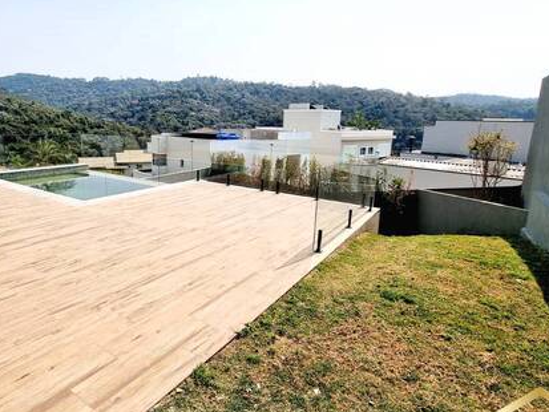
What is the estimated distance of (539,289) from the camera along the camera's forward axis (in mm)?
4182

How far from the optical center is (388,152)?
27859 mm

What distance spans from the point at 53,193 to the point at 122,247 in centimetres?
426

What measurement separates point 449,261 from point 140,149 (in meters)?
14.5

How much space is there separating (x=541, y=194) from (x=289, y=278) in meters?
4.88

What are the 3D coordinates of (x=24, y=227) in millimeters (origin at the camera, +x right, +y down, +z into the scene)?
(-4001, 352, 5024)

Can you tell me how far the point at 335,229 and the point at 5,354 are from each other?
468cm

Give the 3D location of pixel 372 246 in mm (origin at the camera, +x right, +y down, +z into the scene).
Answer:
(1523, 628, 5935)

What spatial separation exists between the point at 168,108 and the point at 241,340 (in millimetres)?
51865

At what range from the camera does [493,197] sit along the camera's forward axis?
8804 millimetres

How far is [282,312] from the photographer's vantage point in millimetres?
3408

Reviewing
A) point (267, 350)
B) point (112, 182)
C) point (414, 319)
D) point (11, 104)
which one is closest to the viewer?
point (267, 350)

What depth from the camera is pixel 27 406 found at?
6.54 feet

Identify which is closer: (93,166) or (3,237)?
(3,237)

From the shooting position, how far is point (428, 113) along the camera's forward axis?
199ft

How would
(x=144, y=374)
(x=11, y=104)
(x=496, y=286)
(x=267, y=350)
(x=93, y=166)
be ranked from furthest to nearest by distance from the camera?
(x=11, y=104) → (x=93, y=166) → (x=496, y=286) → (x=267, y=350) → (x=144, y=374)

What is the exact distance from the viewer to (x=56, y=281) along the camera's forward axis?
3512 mm

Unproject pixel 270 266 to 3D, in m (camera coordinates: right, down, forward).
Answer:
(-0.09, 0.74, 4.39)

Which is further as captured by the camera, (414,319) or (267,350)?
(414,319)

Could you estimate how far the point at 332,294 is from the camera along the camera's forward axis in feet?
12.8

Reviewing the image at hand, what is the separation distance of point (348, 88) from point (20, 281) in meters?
74.6

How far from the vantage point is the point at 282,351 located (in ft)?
9.40

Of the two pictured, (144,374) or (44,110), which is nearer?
(144,374)
